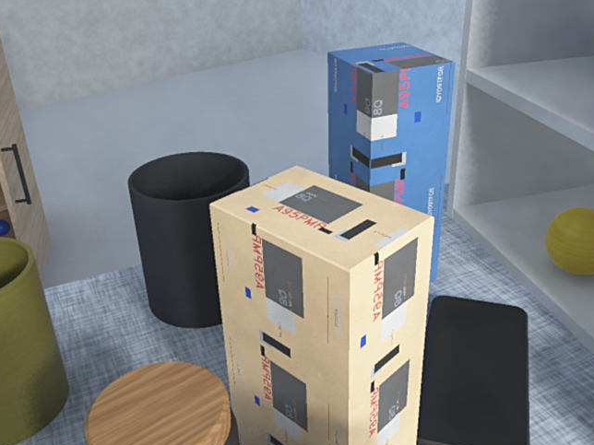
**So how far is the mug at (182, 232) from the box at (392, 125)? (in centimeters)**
17.0 centimeters

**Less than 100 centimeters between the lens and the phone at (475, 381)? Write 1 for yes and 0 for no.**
1

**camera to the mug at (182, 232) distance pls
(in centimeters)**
44.7 centimeters

